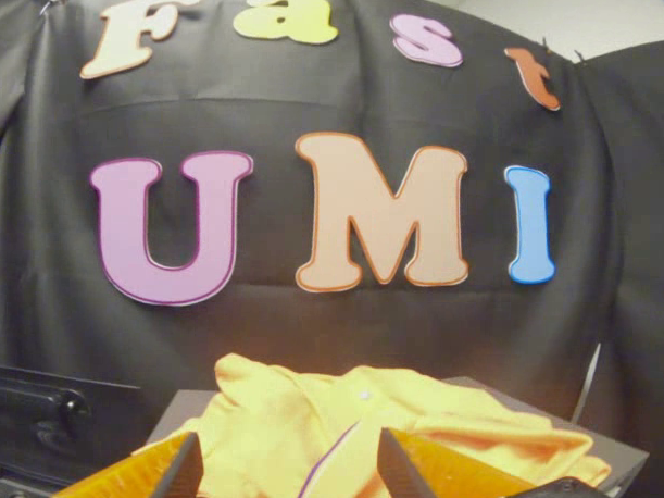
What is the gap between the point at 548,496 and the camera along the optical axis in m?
0.059

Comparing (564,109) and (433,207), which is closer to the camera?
(433,207)

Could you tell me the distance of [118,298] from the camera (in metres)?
0.555

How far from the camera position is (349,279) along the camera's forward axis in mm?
606

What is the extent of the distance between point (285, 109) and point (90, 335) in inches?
23.49

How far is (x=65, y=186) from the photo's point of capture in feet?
1.747

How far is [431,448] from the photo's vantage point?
0.373ft

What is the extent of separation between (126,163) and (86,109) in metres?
0.182

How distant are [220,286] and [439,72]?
70.4cm

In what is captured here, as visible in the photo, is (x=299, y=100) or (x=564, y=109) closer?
(x=299, y=100)

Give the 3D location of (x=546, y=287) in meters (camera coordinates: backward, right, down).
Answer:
(-0.720, 0.502, 0.085)

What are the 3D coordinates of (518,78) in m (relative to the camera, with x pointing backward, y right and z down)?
(-0.776, 0.524, -0.552)

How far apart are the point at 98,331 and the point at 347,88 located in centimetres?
70.5

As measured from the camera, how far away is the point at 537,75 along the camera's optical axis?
80.9 centimetres

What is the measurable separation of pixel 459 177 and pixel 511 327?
37.6 centimetres

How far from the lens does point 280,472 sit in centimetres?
16.4

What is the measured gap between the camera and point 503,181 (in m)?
0.701

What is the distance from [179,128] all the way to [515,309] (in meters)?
0.780

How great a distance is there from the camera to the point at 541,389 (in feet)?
2.320

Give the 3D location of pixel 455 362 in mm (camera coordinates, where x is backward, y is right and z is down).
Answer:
(-652, 255, 252)

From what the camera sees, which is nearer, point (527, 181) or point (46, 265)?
point (46, 265)
